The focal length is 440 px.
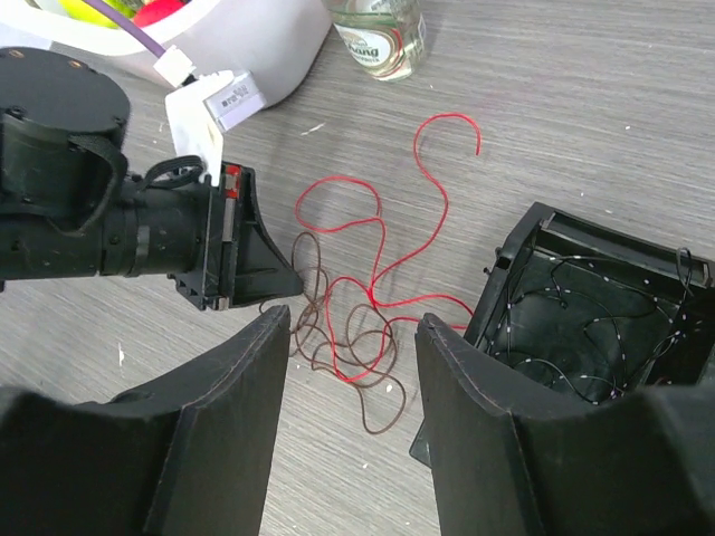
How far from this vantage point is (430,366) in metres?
0.120

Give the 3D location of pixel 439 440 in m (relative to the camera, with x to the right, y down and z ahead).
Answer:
(0.020, 0.043, 0.107)

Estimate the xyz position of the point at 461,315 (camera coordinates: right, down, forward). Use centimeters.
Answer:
(7.7, 3.6, 32.9)

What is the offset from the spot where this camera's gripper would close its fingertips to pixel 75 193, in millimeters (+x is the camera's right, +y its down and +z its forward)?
(-131, -53, 55)

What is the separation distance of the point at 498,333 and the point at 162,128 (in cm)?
40.0

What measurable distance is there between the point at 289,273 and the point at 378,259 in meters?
0.072

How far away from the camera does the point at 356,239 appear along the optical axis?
1.210 ft

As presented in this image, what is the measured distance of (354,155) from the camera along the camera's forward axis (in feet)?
1.259

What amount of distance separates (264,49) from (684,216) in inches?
12.91

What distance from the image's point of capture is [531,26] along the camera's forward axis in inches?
13.79

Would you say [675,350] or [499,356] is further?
[499,356]

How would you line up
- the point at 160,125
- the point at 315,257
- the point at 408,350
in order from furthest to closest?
the point at 160,125 → the point at 315,257 → the point at 408,350

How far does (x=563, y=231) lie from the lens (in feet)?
0.891

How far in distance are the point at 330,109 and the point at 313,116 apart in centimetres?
1.7

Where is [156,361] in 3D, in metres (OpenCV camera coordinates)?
(-0.194, 0.090, 0.416)

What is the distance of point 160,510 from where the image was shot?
61 mm

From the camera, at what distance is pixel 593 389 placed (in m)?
0.285

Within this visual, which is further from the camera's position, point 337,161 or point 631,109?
point 337,161

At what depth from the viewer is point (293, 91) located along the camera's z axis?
418mm

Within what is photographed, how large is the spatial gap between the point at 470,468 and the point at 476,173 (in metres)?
0.296

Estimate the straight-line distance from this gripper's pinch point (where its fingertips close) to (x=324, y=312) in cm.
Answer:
22.0

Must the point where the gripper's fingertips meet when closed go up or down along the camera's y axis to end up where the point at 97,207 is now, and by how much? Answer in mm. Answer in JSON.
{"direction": "up", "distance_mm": 48}

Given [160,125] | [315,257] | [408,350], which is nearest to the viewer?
[408,350]

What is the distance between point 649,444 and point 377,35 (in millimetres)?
337

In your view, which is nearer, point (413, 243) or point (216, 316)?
point (413, 243)

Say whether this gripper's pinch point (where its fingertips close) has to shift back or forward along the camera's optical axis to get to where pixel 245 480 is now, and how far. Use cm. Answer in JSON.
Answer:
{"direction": "back", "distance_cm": 5.4}

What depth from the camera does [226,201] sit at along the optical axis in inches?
10.71
